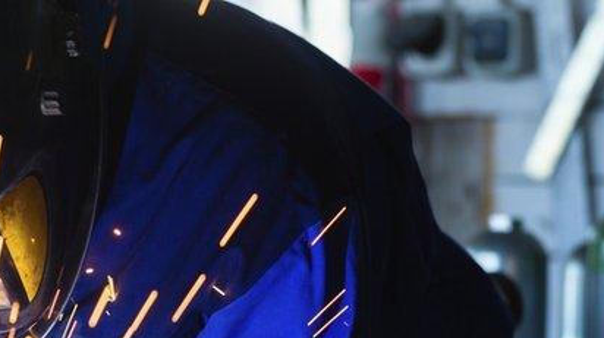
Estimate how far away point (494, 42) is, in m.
4.349
